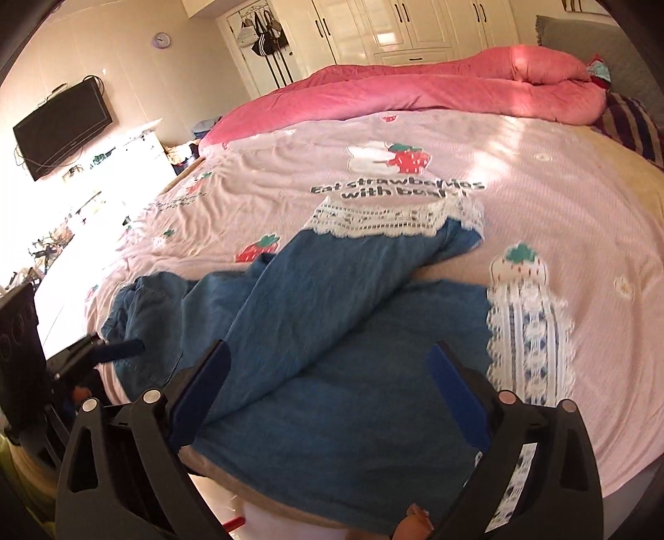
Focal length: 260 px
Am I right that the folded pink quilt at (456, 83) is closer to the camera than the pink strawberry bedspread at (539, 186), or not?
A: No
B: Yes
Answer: A: No
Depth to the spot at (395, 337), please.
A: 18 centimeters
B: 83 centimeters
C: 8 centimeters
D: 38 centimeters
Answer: A: 18 centimeters
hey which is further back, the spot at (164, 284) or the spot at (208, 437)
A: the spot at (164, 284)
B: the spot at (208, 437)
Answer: A: the spot at (164, 284)
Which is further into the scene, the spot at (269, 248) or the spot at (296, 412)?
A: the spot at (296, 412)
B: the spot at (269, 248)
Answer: B: the spot at (269, 248)
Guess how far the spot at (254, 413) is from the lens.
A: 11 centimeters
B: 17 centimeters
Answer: B: 17 centimeters
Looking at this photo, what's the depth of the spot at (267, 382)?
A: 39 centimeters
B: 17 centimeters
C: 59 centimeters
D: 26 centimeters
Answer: B: 17 centimeters
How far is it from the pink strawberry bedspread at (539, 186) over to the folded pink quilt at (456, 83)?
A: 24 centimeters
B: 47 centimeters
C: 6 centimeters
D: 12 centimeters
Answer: B: 47 centimeters
